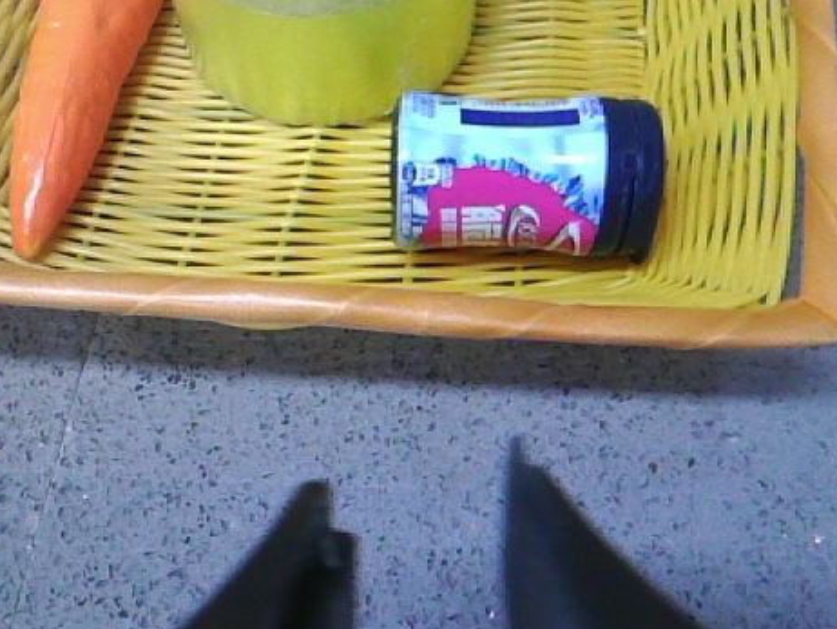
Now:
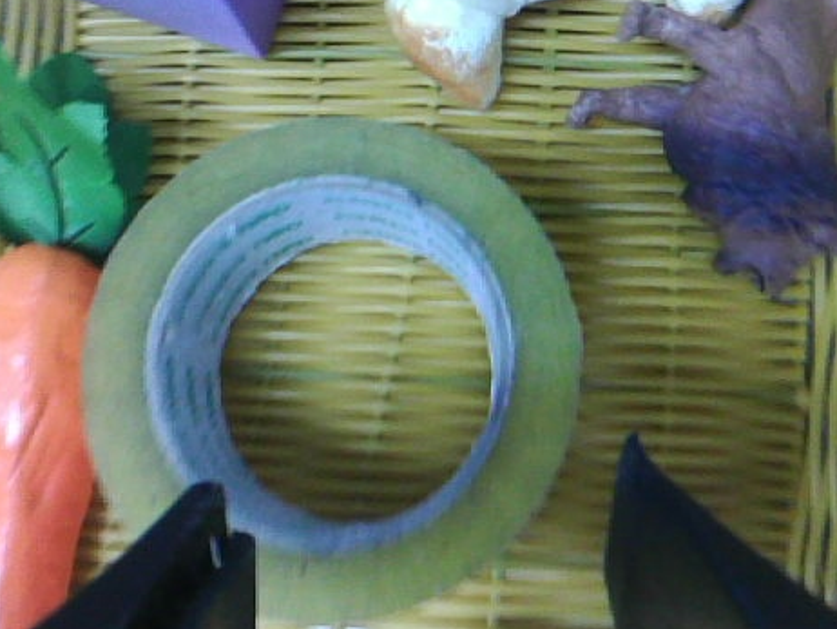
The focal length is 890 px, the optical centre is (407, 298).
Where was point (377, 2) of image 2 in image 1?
out of view
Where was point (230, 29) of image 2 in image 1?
out of view
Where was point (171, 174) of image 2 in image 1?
out of view
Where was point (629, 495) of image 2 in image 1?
on the gripper
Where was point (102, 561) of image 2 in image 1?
[138, 109]
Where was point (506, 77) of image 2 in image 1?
out of view
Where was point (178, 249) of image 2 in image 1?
out of view
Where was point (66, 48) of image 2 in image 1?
out of view
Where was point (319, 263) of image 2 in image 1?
out of view
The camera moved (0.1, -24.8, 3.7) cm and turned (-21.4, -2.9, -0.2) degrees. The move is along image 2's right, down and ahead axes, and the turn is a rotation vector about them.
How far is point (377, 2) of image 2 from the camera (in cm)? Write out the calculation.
In image 1: out of view, so can't triangulate
Depth: about 26.4 cm
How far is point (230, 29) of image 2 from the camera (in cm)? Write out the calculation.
In image 1: out of view, so can't triangulate
Depth: about 23.6 cm
